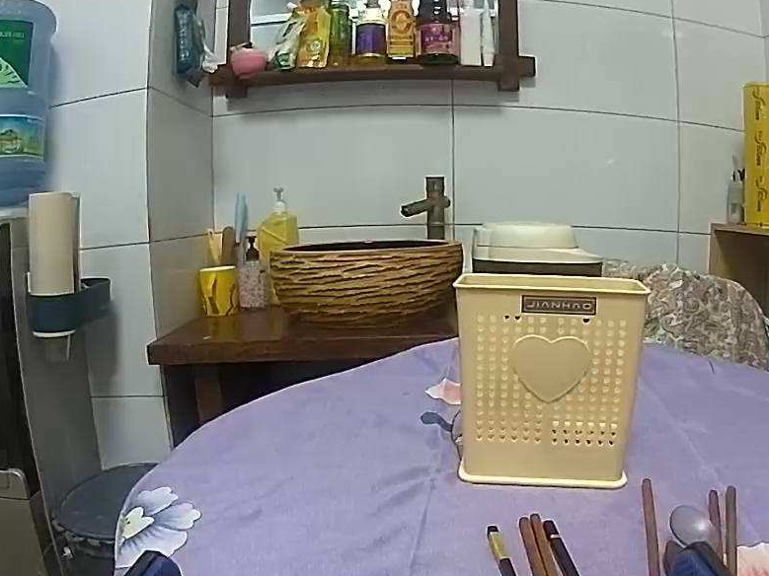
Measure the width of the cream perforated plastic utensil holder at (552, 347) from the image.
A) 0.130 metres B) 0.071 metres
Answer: A
